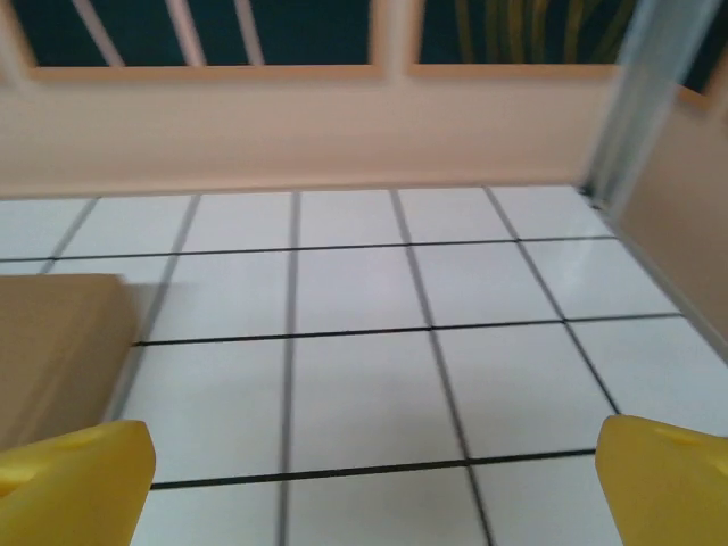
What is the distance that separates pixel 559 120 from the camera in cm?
48.1

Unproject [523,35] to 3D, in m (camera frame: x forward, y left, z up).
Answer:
(0.425, -0.153, 0.231)

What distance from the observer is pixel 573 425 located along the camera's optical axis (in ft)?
0.868

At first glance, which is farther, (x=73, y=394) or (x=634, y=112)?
(x=634, y=112)

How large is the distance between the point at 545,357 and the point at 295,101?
328 millimetres

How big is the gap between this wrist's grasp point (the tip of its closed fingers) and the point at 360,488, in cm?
16.0

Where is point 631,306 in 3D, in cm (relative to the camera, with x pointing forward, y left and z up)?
(34.3, -20.6, -2.2)

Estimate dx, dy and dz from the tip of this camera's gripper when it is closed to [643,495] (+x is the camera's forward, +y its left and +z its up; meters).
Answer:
(-0.015, -0.047, -0.004)

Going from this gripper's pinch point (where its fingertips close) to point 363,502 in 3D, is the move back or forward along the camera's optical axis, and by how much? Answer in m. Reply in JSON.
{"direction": "forward", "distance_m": 0.136}

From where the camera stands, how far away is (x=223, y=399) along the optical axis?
0.273 meters

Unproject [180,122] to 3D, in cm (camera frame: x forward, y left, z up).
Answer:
(44.4, 18.2, 15.4)

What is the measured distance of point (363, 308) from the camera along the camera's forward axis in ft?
1.101

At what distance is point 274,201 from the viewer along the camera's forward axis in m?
0.445

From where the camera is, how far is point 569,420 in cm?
26.7

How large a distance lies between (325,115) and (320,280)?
7.57 inches

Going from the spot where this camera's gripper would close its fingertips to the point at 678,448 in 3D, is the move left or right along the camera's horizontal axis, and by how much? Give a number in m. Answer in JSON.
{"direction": "right", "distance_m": 0.050}

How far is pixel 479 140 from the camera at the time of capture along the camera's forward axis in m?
0.487

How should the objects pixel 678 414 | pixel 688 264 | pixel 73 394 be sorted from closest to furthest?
pixel 73 394 → pixel 678 414 → pixel 688 264

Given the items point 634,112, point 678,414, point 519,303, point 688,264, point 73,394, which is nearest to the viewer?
point 73,394

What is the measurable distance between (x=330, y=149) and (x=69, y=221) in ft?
0.852

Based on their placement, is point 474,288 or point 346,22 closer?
point 474,288

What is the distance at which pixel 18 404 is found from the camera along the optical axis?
0.210m

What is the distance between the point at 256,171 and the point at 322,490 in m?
0.350

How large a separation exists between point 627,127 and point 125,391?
1.695 ft

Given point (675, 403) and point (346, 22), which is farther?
point (346, 22)

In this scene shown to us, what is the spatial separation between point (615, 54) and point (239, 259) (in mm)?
417

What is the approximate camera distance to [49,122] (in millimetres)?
433
